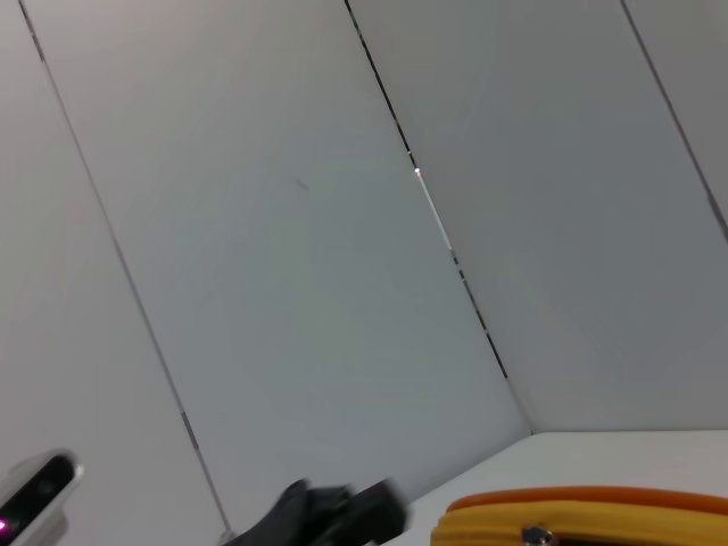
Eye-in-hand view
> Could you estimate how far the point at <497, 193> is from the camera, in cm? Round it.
85 centimetres
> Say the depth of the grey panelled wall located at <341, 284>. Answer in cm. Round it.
90 centimetres
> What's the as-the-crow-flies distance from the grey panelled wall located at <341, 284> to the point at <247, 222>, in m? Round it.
0.15 metres
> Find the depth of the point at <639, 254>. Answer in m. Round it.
0.69 metres
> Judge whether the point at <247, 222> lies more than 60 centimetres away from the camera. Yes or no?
yes
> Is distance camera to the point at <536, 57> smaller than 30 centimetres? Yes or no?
no
